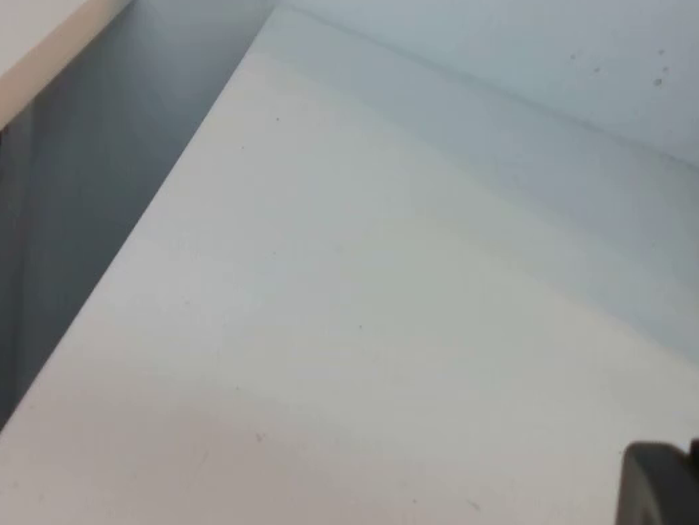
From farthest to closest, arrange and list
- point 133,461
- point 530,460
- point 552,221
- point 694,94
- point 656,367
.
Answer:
point 694,94 > point 552,221 > point 656,367 > point 530,460 > point 133,461

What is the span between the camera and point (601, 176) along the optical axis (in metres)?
0.55

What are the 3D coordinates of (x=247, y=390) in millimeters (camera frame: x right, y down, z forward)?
(-38, 48, 302)

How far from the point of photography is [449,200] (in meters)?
0.46

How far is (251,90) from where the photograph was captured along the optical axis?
19.10 inches

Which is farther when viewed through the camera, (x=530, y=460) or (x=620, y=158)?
(x=620, y=158)

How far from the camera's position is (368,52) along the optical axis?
581 mm

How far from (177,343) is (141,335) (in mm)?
14

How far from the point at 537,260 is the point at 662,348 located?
8.0 centimetres

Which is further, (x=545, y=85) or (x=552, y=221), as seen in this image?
(x=545, y=85)

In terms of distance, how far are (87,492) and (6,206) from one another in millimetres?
455

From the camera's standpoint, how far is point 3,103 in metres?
0.41

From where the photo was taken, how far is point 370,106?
52.1 centimetres

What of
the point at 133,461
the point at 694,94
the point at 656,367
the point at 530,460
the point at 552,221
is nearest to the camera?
the point at 133,461

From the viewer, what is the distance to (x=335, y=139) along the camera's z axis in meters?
0.47

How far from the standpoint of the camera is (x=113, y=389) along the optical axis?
0.925 ft

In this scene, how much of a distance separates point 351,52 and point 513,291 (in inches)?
9.42

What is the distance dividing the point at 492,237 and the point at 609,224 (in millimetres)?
101

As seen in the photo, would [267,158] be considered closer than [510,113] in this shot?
Yes

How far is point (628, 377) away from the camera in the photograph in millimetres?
390

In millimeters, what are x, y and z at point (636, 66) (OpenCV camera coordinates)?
(200, -137, 569)

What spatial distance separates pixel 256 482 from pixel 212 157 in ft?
0.65

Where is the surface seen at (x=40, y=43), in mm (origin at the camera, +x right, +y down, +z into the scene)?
(-167, -119, 451)
